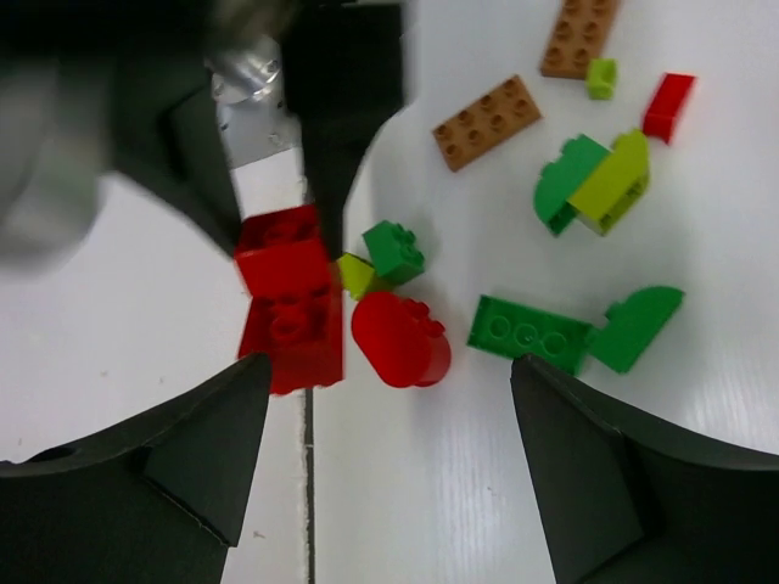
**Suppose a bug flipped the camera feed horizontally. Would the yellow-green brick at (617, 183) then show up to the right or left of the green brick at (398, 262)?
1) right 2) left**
2)

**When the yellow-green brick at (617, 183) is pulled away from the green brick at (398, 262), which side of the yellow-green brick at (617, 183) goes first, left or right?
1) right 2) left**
1)

